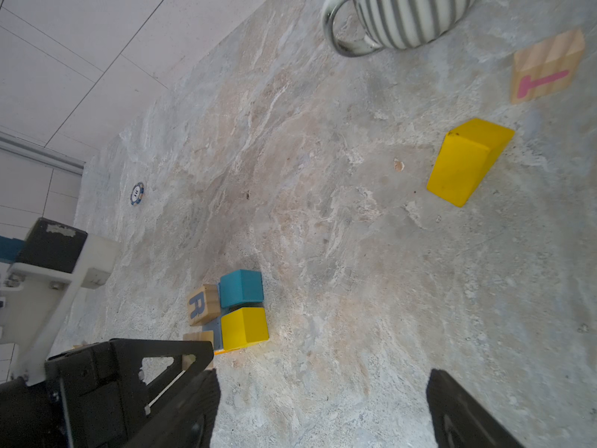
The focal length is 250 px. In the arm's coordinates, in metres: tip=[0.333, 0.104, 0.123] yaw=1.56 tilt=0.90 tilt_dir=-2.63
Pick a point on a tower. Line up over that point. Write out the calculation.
Tower: at (228, 314)
Spot straight below the gripper: (398, 352)
Offset right in the image ≈ -0.148 m
Offset up in the image ≈ 0.027 m
Image right, in the arm's axes = (cos(yaw), sin(yaw)) = (cos(1.56), sin(1.56)) = (0.011, 1.000)
Image up, in the arm's axes = (-sin(yaw), cos(yaw)) = (-1.000, 0.011)
Move = offset right × image right + offset up × image up = -0.148 × (0.011, 1.000) + 0.027 × (-1.000, 0.011) = (-0.029, -0.148) m
Goal = tip + move = (0.333, 0.104) + (-0.029, -0.148) = (0.304, -0.044) m
Distance to move = √((-0.029)² + (-0.148)²) = 0.151 m
Lined up before the move (within 0.02 m)? 0.151 ≥ 0.02, so no
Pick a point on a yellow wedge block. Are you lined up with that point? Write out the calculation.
Yellow wedge block: at (468, 163)
Spot straight below the gripper: (398, 352)
Offset right in the image ≈ 0.062 m
Offset up in the image ≈ 0.112 m
Image right, in the arm's axes = (cos(yaw), sin(yaw)) = (cos(1.56), sin(1.56)) = (0.011, 1.000)
Image up, in the arm's axes = (-sin(yaw), cos(yaw)) = (-1.000, 0.011)
Move = offset right × image right + offset up × image up = 0.062 × (0.011, 1.000) + 0.112 × (-1.000, 0.011) = (-0.111, 0.063) m
Goal = tip + move = (0.333, 0.104) + (-0.111, 0.063) = (0.222, 0.167) m
Distance to move = √((-0.111)² + 0.063²) = 0.128 m
Lined up (within 0.02 m)? 0.128 ≥ 0.02, so no
